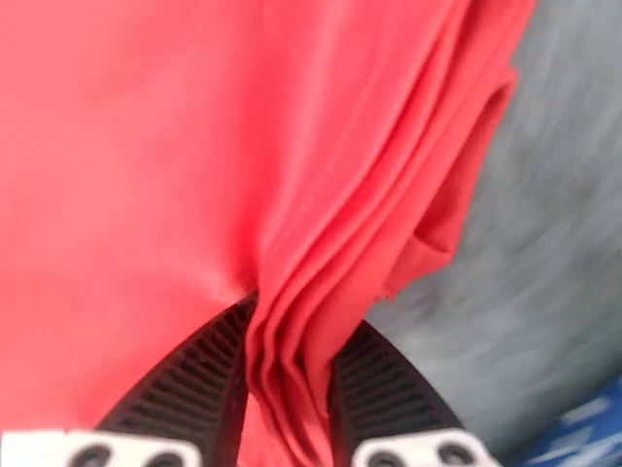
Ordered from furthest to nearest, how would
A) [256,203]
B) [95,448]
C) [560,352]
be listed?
1. [560,352]
2. [256,203]
3. [95,448]

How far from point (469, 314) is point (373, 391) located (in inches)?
2.42

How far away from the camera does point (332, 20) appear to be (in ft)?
0.336

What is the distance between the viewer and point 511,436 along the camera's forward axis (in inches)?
6.37

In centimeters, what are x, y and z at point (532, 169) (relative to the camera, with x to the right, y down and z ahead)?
(6.0, -1.8, 12.5)

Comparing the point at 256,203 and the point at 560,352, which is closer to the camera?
the point at 256,203

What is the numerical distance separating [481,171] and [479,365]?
68 millimetres

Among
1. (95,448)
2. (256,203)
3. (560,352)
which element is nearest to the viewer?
(95,448)

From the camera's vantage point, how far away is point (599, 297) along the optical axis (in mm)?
142

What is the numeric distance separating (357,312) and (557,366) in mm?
88

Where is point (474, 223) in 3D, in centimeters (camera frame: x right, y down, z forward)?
(4.6, -0.3, 13.0)

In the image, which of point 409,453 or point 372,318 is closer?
point 409,453

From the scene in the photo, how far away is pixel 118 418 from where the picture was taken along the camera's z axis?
82 millimetres

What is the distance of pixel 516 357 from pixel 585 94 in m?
0.085

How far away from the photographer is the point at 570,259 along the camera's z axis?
0.136 metres

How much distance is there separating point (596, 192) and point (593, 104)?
26 millimetres

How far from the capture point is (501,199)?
0.421 feet

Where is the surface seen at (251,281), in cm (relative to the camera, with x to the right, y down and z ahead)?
(-2.1, 1.4, 13.3)

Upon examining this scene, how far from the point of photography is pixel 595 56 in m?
0.114

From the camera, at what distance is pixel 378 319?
14.2 centimetres

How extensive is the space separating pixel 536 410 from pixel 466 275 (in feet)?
0.206

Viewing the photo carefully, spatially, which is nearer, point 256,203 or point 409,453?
point 409,453

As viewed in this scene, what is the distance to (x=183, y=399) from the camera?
0.089m
